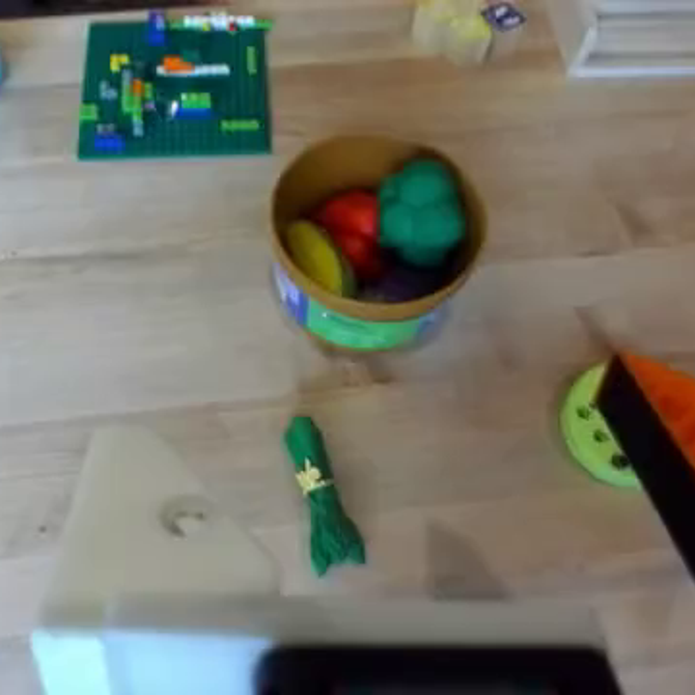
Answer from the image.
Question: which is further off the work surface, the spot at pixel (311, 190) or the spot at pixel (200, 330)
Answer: The spot at pixel (311, 190)

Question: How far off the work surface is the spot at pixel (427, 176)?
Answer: 118 millimeters

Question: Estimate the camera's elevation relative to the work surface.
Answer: 470 millimeters

